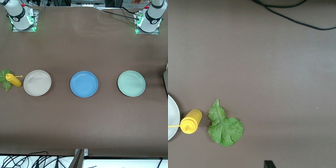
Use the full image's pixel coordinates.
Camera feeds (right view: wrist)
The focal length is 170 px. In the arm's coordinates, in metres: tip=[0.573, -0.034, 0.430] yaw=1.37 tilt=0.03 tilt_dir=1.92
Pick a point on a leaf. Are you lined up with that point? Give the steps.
Leaf: at (225, 128)
Spot straight below the gripper: (219, 108)
Error right in the picture ≈ 0.020 m
Error up in the picture ≈ -0.068 m
Picture right, in the arm's axes = (cos(yaw), sin(yaw)) = (cos(1.37), sin(1.37)) = (0.199, 0.980)
Picture up, in the arm's axes = (-sin(yaw), cos(yaw)) = (-0.980, 0.199)
Move = error right × picture right + error up × picture up = 0.020 × (0.199, 0.980) + (-0.068) × (-0.980, 0.199) = (0.071, 0.006) m
New position = tip + move = (0.573, -0.034) + (0.071, 0.006) = (0.644, -0.028) m
Length of the move = √(0.071² + 0.006²) = 0.071 m
Lined up (within 0.02 m)? 0.071 ≥ 0.02, so no
